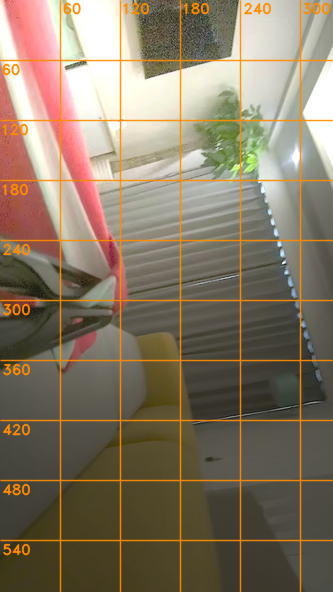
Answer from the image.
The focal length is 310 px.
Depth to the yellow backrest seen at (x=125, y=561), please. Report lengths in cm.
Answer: 50
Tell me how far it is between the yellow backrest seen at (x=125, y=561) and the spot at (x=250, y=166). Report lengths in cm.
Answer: 343
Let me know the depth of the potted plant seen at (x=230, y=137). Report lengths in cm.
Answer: 311
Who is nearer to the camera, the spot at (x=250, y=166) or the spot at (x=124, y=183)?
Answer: spot at (x=250, y=166)
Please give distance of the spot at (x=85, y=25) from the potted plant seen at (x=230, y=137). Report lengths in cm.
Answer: 158
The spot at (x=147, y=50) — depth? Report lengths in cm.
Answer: 232
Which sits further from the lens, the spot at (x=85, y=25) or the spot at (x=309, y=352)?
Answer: spot at (x=309, y=352)
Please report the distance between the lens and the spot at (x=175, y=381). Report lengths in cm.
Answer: 264
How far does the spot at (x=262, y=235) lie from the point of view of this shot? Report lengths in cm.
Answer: 380
